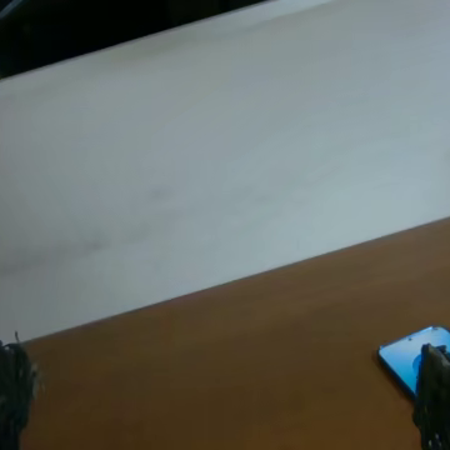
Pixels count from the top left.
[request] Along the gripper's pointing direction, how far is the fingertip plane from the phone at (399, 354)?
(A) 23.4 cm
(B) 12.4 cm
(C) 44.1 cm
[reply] A
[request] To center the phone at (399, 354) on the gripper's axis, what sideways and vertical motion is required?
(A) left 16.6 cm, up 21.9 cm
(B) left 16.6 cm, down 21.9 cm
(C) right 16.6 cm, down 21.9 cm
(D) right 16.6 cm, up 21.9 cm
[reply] C
